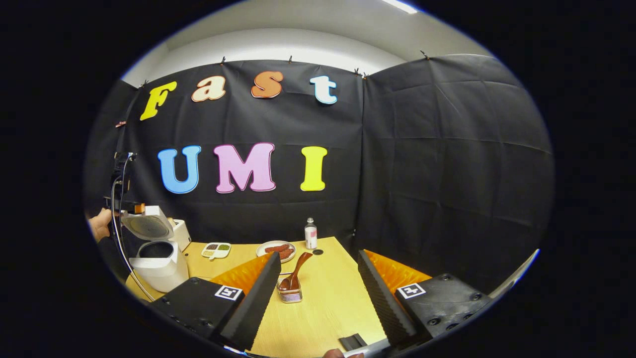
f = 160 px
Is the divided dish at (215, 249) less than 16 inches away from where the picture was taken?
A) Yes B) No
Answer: B
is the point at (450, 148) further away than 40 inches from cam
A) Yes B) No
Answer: B
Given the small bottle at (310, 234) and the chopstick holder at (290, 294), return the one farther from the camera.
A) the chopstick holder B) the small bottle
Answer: B
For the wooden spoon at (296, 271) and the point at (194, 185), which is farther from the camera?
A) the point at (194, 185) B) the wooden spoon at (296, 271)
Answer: A
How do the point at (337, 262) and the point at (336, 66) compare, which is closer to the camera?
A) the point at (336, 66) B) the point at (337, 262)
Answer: B
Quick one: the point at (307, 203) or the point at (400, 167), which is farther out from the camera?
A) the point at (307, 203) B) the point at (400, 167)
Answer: A
